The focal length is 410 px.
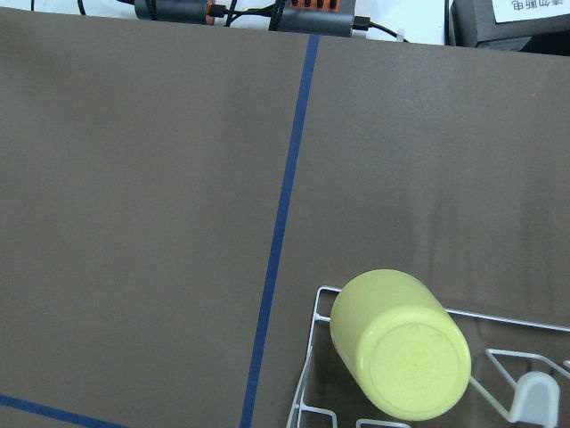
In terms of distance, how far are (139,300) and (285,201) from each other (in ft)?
0.56

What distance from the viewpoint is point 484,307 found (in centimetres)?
35.1

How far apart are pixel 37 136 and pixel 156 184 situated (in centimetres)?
14.3

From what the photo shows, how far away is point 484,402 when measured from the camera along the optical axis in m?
0.34

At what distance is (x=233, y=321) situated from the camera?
38.1 centimetres

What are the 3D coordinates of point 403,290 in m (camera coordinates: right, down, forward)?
(0.067, 0.044, 0.234)

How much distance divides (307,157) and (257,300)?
141 millimetres

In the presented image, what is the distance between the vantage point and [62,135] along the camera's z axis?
42.4cm

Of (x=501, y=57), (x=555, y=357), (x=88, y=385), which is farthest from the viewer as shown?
(x=88, y=385)

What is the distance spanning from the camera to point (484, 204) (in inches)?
14.14

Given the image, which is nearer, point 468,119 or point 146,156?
point 468,119

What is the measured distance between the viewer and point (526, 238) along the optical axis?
0.35 meters

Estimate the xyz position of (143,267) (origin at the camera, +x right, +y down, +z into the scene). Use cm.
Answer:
(-13.8, 5.3, 39.8)

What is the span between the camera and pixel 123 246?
1.324ft

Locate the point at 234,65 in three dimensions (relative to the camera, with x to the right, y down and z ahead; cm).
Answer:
(-5.0, -14.4, 40.4)

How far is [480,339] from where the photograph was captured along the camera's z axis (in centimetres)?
34.8

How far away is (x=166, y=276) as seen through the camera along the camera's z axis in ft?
1.29

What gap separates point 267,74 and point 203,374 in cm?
29.0

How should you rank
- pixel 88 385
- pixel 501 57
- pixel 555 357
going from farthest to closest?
pixel 88 385
pixel 501 57
pixel 555 357

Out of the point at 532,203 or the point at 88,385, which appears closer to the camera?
the point at 532,203

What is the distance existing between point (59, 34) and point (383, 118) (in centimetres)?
35.0

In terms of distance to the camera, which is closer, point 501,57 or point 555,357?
point 555,357

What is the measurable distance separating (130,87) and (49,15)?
13.0cm
